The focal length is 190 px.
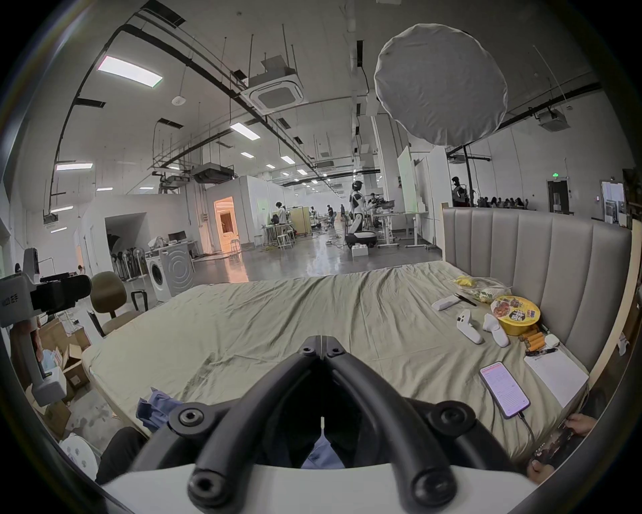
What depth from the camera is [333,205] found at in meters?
7.521

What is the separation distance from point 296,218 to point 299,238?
2.845ft

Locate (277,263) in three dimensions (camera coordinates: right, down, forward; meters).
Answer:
(-0.984, 0.141, 4.229)

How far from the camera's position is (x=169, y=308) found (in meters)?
0.942

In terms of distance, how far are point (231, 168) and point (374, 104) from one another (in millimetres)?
6149

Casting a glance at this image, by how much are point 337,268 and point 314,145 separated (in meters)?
6.748

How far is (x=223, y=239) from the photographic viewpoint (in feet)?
23.715

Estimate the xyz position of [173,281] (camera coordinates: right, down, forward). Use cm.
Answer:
(-215.4, 35.4, 221.5)

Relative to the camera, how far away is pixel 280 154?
23.055 feet

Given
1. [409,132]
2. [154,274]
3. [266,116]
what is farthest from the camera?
[266,116]

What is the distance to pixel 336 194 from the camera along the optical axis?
292.29 inches

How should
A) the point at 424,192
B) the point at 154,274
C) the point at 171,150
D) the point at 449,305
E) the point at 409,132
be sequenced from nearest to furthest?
the point at 449,305
the point at 409,132
the point at 154,274
the point at 424,192
the point at 171,150

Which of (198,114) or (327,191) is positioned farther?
(327,191)

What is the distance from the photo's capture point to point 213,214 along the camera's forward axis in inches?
277.16

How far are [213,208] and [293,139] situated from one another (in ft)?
15.159

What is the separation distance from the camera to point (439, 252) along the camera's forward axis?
9.714 feet

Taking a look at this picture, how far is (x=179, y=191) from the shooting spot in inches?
248.42

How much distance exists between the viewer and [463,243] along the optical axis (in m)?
0.815

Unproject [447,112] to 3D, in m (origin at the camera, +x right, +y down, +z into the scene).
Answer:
(0.760, -0.867, 0.747)

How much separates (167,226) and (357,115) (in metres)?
8.427

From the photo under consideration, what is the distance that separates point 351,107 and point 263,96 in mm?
4641

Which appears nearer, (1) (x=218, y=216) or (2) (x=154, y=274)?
(2) (x=154, y=274)
